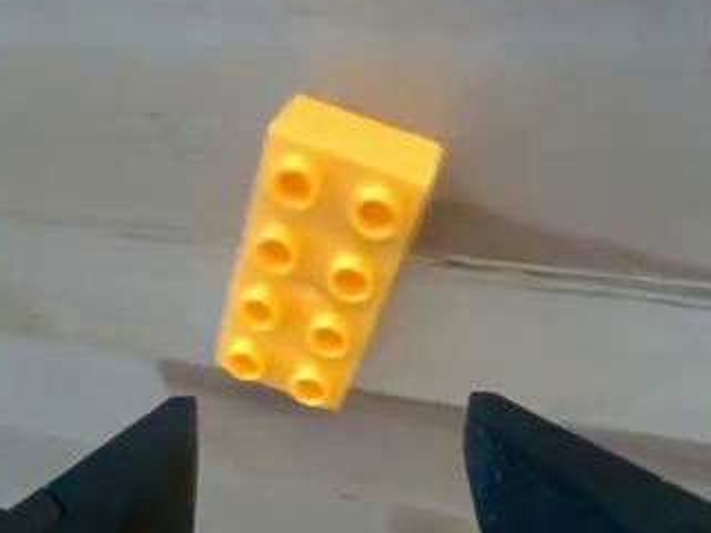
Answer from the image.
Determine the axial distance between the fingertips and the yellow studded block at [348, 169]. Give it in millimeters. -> 41mm.
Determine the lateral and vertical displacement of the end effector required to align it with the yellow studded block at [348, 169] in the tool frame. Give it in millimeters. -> Right: 4mm and up: 31mm.
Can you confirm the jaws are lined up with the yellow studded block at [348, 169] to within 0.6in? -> No.
